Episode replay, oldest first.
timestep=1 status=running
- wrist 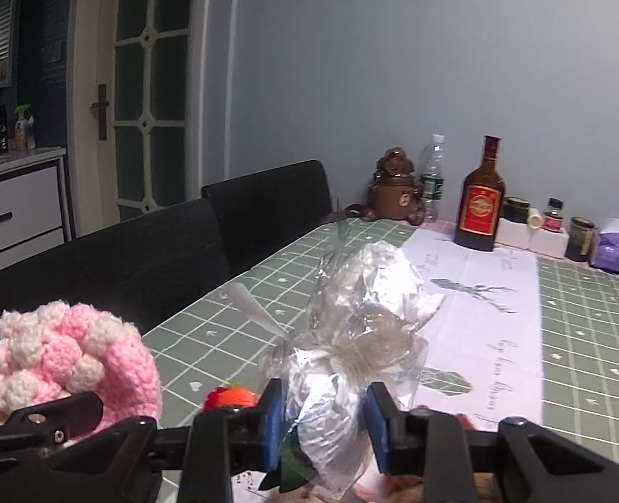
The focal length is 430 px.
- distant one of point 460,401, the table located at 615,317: the table located at 615,317
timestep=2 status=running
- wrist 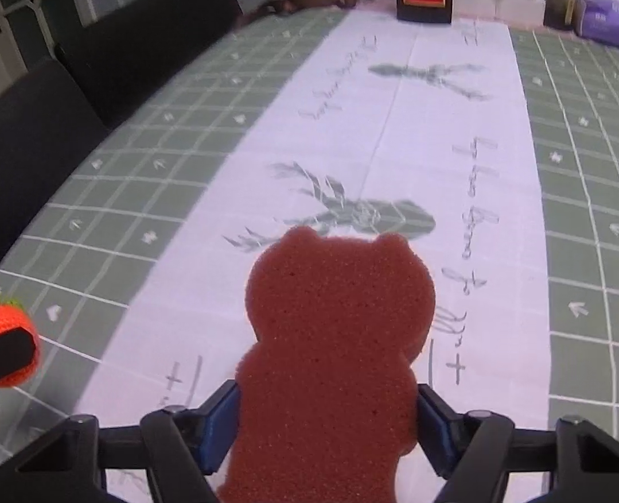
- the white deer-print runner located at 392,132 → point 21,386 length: 0.400 m
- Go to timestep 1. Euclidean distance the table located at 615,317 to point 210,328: 0.691 m
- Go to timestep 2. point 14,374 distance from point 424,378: 0.216 m
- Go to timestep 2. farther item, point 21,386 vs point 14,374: point 21,386
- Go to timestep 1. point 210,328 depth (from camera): 0.547 m
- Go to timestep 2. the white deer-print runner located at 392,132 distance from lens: 0.411 m
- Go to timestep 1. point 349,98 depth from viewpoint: 1.093 m
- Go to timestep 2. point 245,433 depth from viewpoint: 0.116 m
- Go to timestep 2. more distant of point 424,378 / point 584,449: point 424,378
